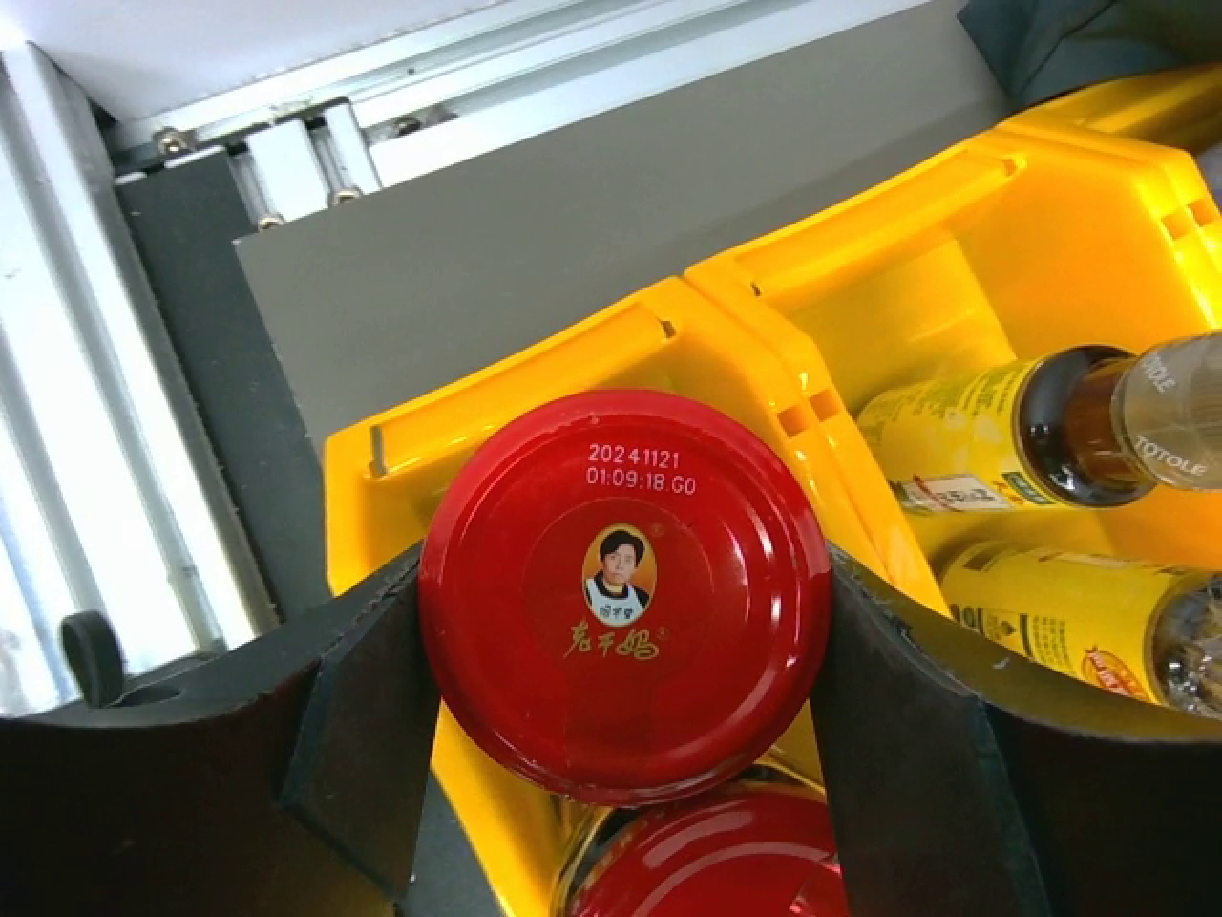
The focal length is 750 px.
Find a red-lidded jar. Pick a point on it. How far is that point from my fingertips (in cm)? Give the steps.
Where the fingertips would meet: pixel (625, 556), depth ≈ 14.9 cm
Red-lidded jar: pixel (625, 572), depth ≈ 11.6 cm
Forward = object depth − fingertip depth = 11.6 − 14.9 = -3.3 cm
Right of the fingertips ≈ 0.0 cm
Down from the fingertips ≈ -0.2 cm
Distance = √(forward² + right² + down²) = √((-3.3)² + 0.0² + (-0.2)²) = 3.3 cm
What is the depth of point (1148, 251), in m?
0.201
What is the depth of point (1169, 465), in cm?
13.1
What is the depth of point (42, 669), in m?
0.234
